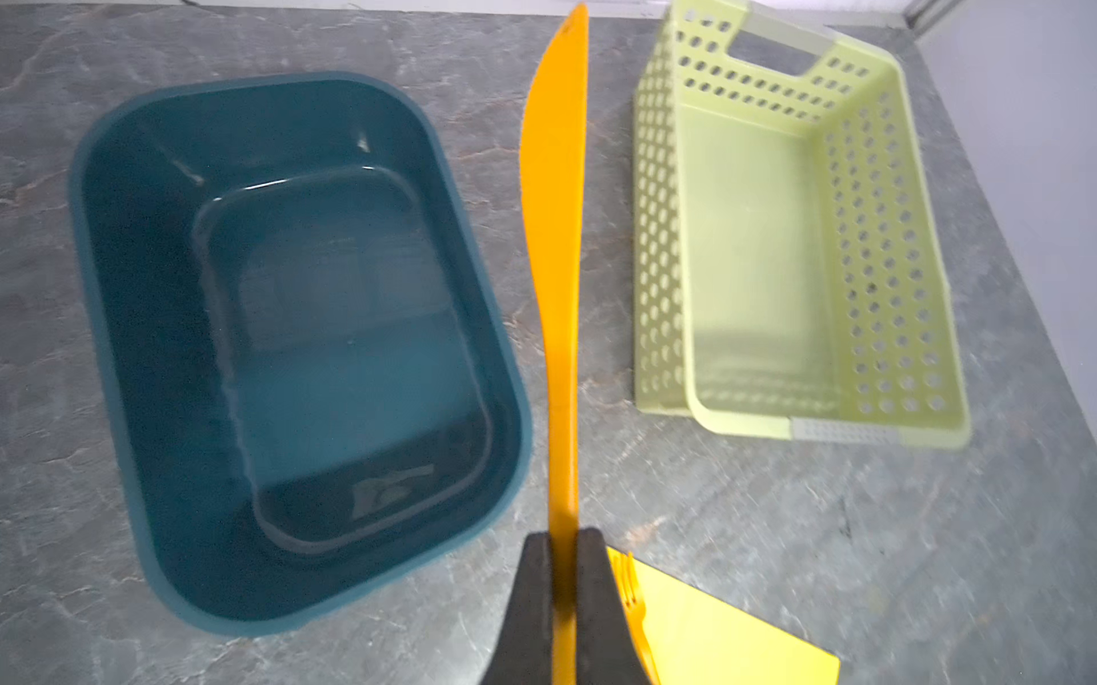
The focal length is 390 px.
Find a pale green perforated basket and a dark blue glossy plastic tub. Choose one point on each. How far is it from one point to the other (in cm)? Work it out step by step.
Pale green perforated basket: pixel (797, 331), depth: about 33.4 cm
Dark blue glossy plastic tub: pixel (317, 407), depth: about 23.1 cm
Offset across the image: about 35.4 cm
Depth offset = 33.4 - 23.1 = 10.3 cm
Straight-line distance = sqrt(offset across the image^2 + depth offset^2) = sqrt(35.4^2 + 10.3^2) = 36.9 cm
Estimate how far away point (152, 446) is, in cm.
16.6
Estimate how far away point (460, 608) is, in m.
0.231
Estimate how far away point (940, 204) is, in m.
0.428
